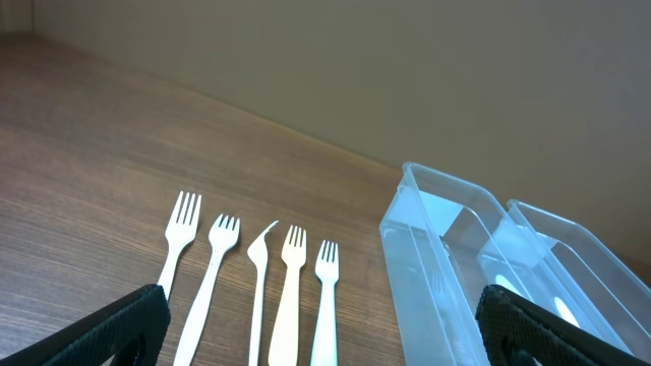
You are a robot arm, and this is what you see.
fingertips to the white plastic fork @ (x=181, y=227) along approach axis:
20.0 centimeters
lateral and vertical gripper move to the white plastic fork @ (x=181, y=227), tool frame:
14.2 centimeters left / 10.8 centimeters down
